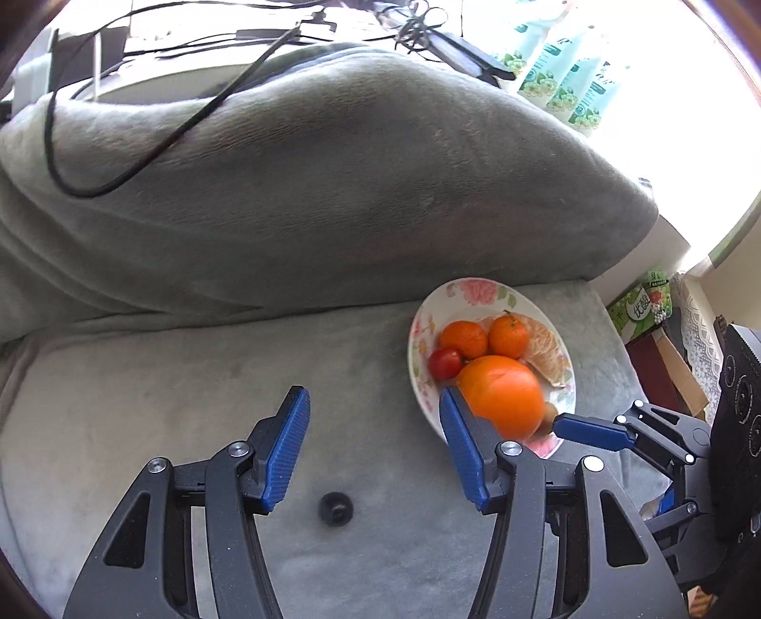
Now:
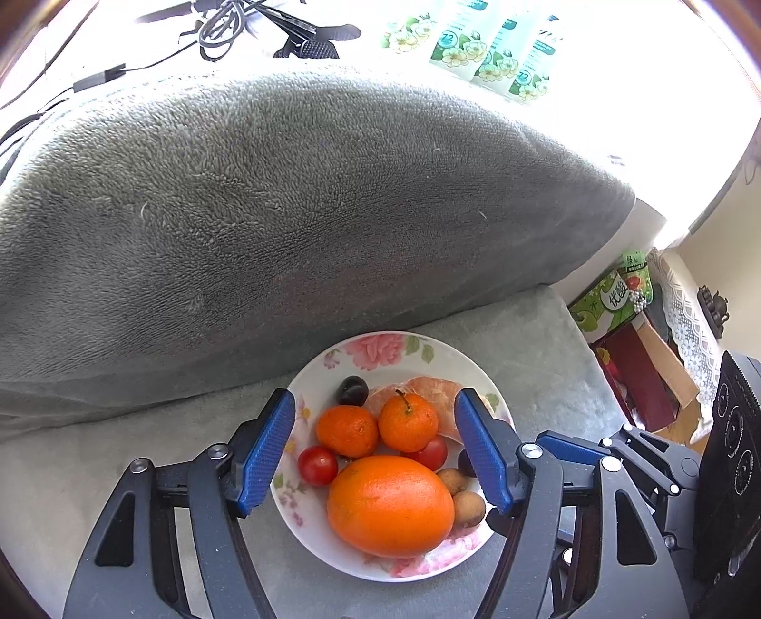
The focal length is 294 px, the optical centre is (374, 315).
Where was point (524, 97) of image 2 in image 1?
[579, 126]
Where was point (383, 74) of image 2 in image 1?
[531, 108]
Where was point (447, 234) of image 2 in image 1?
[541, 209]
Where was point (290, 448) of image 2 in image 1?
[422, 350]
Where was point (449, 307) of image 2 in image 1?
[522, 276]
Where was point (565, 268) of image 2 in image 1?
[602, 265]
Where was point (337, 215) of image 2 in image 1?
[504, 177]
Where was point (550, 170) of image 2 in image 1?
[601, 180]
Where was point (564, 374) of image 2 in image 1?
[599, 348]
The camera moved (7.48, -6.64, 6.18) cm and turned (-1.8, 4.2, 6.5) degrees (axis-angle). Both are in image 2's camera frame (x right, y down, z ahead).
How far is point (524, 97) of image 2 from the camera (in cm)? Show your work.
Match in image 1: (579, 126)
Lens distortion: too large to triangulate
Depth by eye ≈ 26.5 cm
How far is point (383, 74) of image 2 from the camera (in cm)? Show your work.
Match in image 1: (531, 108)
Lens distortion: too large to triangulate
Depth by eye ≈ 7.9 cm
